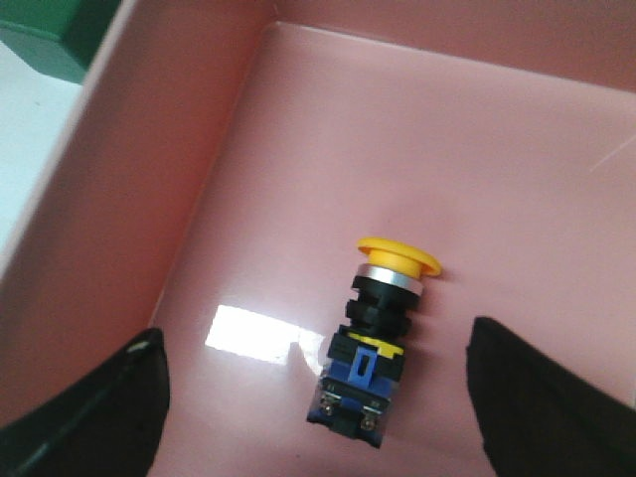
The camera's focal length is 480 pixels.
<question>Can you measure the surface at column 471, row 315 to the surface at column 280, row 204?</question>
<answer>10.0 cm</answer>
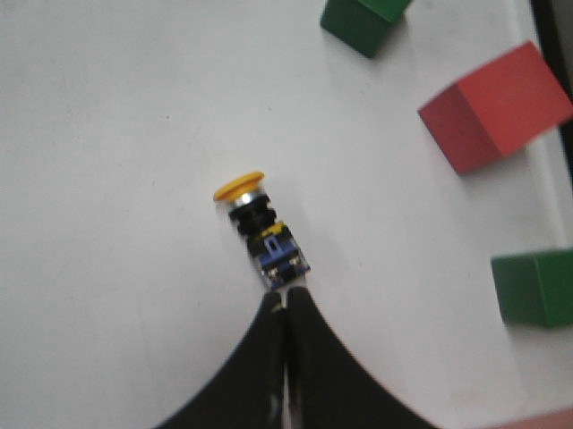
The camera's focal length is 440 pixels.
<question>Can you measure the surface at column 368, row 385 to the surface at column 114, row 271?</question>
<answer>23.9 cm</answer>
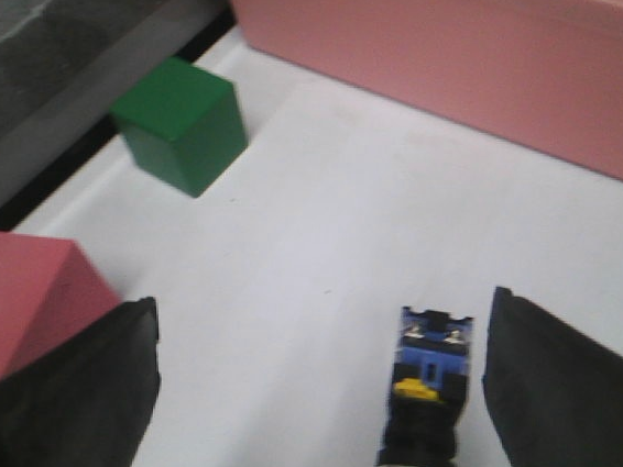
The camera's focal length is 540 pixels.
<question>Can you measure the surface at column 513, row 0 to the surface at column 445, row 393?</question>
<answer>16.6 cm</answer>
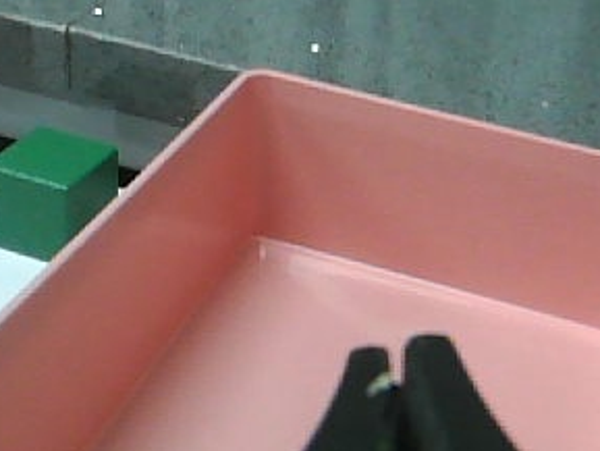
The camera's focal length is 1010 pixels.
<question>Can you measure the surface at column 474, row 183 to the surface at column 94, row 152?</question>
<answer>20.2 cm</answer>
